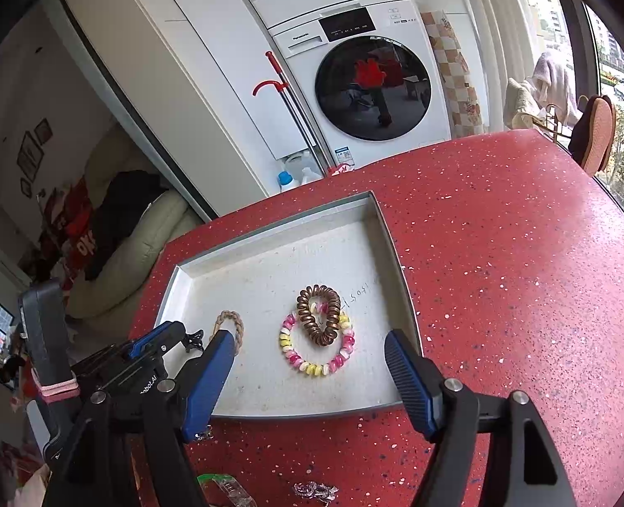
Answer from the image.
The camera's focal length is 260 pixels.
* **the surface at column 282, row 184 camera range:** 117 cm
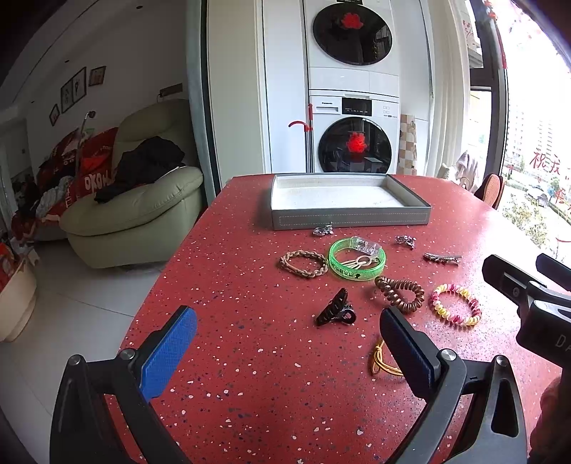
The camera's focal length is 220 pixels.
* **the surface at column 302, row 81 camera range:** 108 cm
